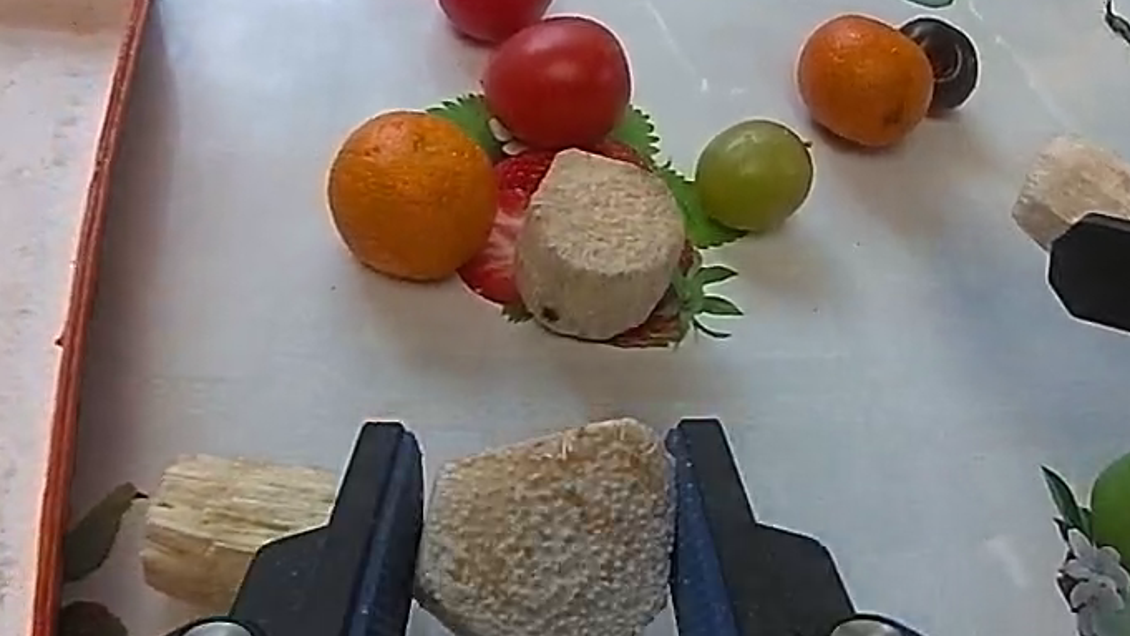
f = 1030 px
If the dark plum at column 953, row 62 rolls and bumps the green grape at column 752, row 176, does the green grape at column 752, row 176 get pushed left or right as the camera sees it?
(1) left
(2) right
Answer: 1
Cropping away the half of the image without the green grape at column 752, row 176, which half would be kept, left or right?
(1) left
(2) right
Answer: 2
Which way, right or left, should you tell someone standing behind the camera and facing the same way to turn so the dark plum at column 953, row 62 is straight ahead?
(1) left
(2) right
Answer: 2
